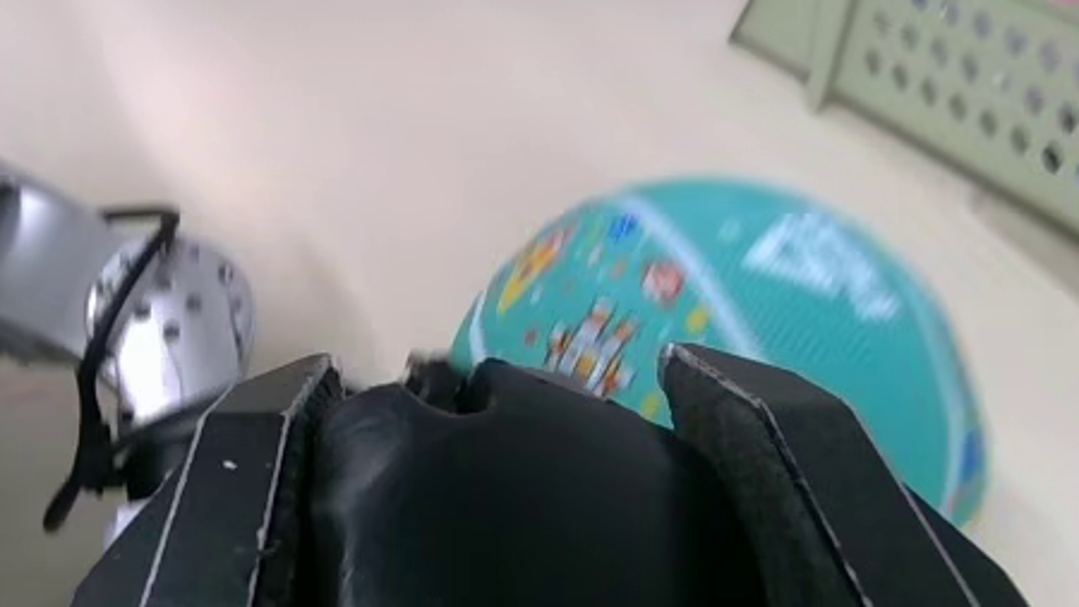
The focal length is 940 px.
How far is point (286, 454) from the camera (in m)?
0.075
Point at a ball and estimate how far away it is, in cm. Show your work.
Position in the image: (737, 267)
Opposite edges: (522, 247), (970, 389)
Size in the image = sqrt((970 - 522)^2 + (389 - 247)^2) = 470 px
Actual size: about 13.8 cm
Distance = focal length * actual size / size in the image = 940 * 13.8 / 470 = 27.6 cm
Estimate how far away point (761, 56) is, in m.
0.604
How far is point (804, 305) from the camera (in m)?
0.255
